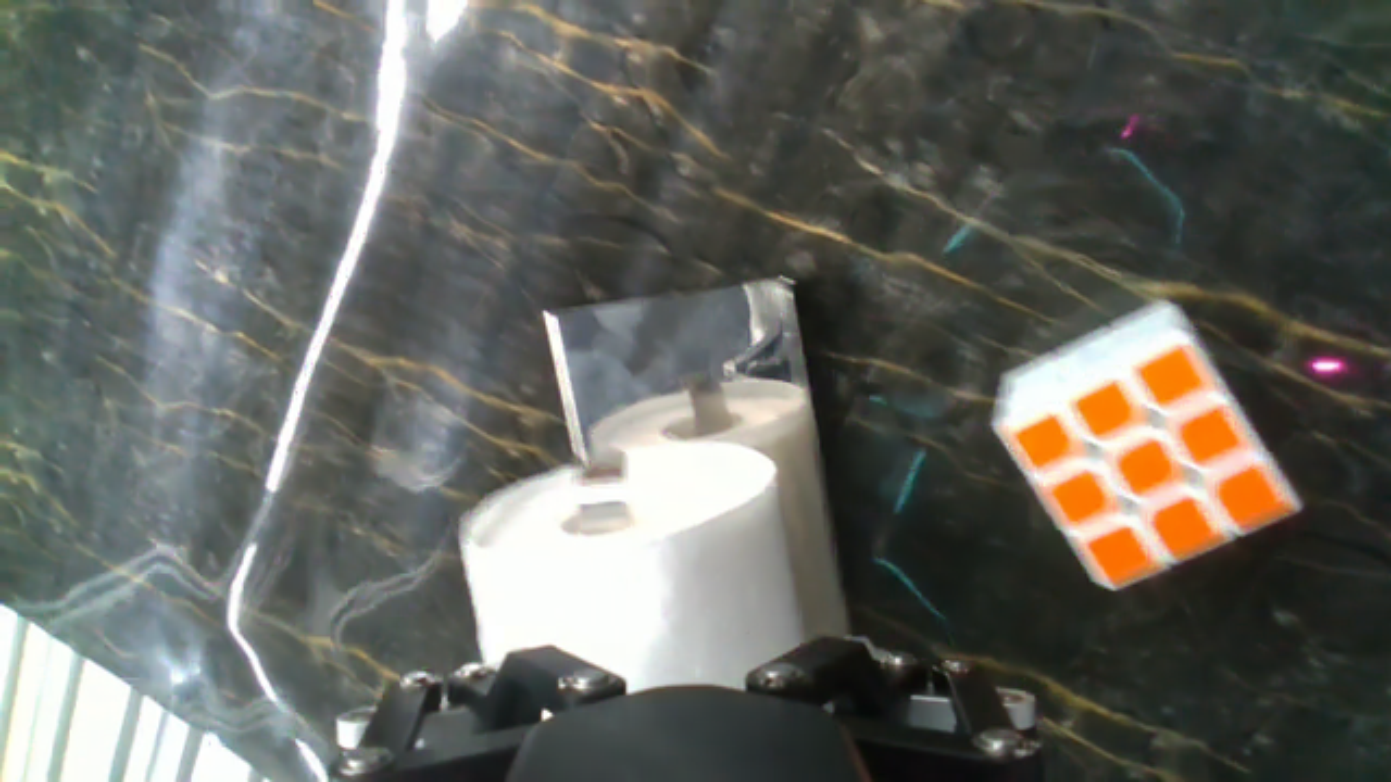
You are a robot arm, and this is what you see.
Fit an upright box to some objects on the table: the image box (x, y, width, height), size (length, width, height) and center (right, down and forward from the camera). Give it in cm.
orange and white puzzle cube: [993, 302, 307, 287]; [6.2, 5.6, 5.5]; [13.2, 1.2, 29.6] cm

